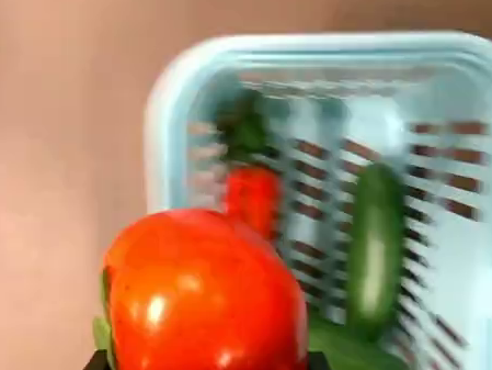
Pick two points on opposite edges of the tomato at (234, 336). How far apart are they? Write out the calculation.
Real size ≈ 5.9 cm
Opposite edges: (115, 347), (306, 330)
Size in the image = √((306 - 115)² + (347 - 330)²) = 192 px
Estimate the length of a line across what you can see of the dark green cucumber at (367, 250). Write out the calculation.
Real size ≈ 4.0 cm
Opposite edges: (349, 249), (401, 252)
Size in the image = √((401 - 349)² + (252 - 249)²) = 52 px
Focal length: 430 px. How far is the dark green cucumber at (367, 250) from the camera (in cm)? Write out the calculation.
Distance = focal length · real size / size in the image = 430 · 4.0 / 52 = 33.1 cm
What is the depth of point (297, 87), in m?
0.30
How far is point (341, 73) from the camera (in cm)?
25.0
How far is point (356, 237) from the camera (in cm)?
35.0
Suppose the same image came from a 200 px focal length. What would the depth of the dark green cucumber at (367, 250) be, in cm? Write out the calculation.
Distance = focal length · real size / size in the image = 200 · 4.0 / 52 = 15.4 cm
